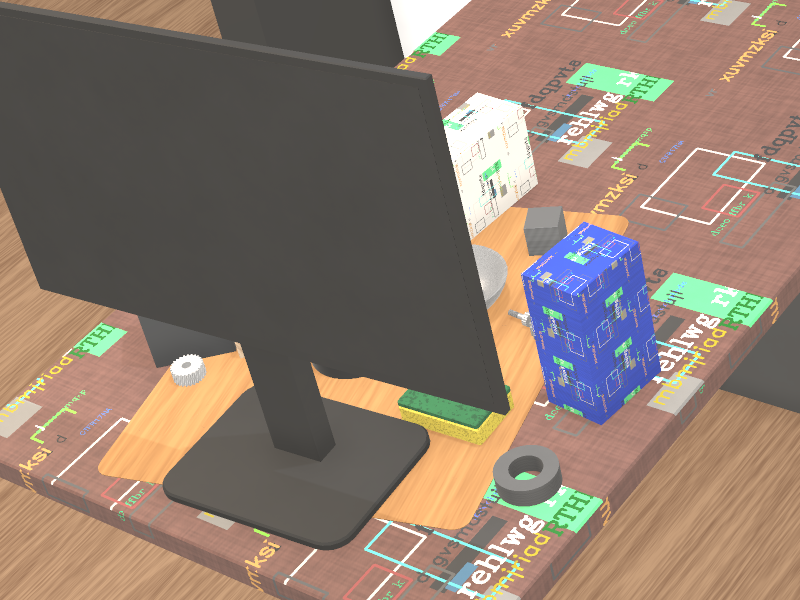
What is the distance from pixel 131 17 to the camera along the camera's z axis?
454.8 cm

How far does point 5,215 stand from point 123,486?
2.139 m

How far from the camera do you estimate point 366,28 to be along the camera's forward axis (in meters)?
3.448

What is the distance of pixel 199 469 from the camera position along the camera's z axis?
76.11 inches

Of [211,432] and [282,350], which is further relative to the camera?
[211,432]

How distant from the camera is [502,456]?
1.846 meters

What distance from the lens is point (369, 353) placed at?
68.42 inches

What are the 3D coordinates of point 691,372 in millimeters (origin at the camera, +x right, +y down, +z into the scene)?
(273, 68, 1911)

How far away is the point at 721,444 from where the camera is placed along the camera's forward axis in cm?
306.4

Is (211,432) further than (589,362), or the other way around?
(211,432)

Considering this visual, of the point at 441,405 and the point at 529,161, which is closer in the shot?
the point at 441,405

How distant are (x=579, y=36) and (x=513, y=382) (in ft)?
2.060

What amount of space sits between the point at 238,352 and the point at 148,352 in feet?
0.353

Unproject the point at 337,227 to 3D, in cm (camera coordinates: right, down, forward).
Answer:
(-5.1, -5.9, 165.6)

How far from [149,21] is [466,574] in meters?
2.944

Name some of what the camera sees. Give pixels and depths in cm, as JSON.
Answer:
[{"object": "box", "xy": [592, 322], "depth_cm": 181.8}]

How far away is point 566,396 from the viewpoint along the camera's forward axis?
1893 millimetres

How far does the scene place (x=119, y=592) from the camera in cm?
308.6
